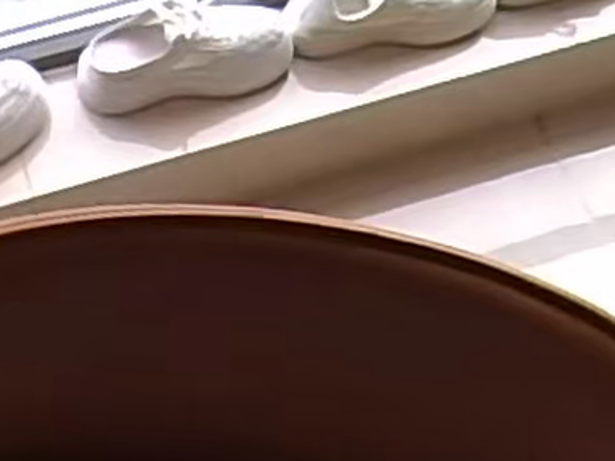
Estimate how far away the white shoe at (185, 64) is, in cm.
138.9
